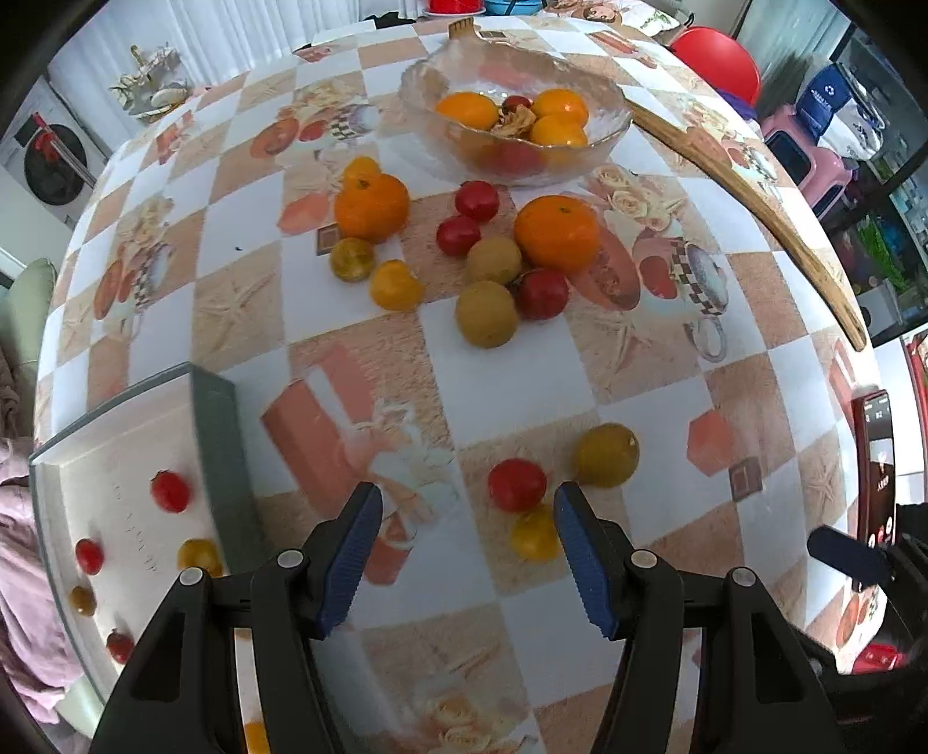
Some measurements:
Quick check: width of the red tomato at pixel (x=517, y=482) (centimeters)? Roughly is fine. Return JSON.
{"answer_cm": 2}

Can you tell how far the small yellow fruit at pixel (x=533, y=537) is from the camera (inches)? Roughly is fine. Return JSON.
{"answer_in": 5}

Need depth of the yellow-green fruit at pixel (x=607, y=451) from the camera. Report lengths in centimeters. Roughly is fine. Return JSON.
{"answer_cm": 13}

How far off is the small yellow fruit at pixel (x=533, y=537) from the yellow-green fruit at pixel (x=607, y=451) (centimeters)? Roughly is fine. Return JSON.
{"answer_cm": 4}

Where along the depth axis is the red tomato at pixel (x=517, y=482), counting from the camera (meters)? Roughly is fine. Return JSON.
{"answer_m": 0.13}

